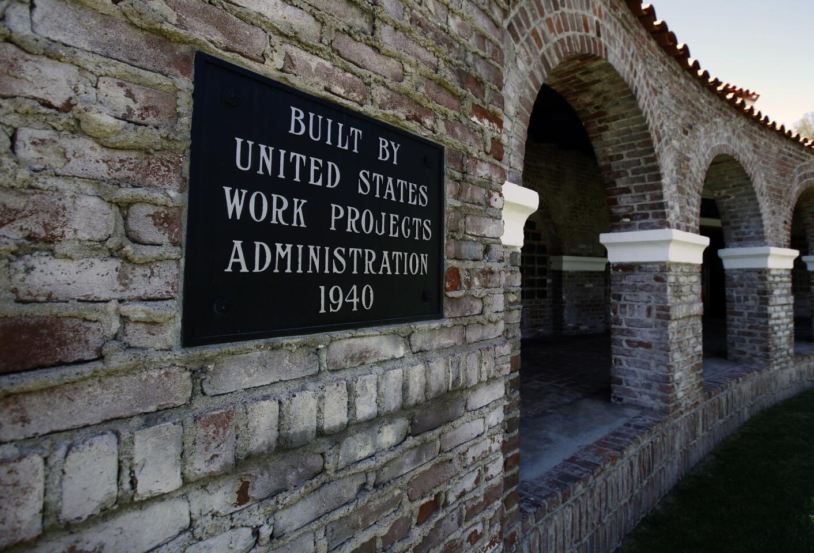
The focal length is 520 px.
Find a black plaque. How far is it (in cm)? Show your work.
Location: (304, 214)
Endpoints: (192, 128), (438, 316)
Apparent size = sqrt((438 - 192)**2 + (316 - 128)**2) = 310 px
Actual size ~ 47.0 cm
Distance = focal length * actual size / apparent size = 520 * 47.0 / 310 = 78.8 cm
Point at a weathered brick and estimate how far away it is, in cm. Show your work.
Location: (98, 160)
Endpoints: (15, 144), (182, 178)
Apparent size = sqrt((182 - 15)**2 + (178 - 144)**2) = 170 px
Actual size ~ 21.2 cm
Distance = focal length * actual size / apparent size = 520 * 21.2 / 170 = 64.8 cm
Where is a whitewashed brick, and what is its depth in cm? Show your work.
Location: (92, 280)
Endpoints: (12, 278), (177, 280)
Apparent size = sqrt((177 - 12)**2 + (280 - 278)**2) = 165 px
Actual size ~ 20.2 cm
Distance = focal length * actual size / apparent size = 520 * 20.2 / 165 = 63.7 cm
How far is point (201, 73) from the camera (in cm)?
70.3
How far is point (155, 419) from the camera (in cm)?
66.4
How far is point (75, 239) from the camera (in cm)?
62.8
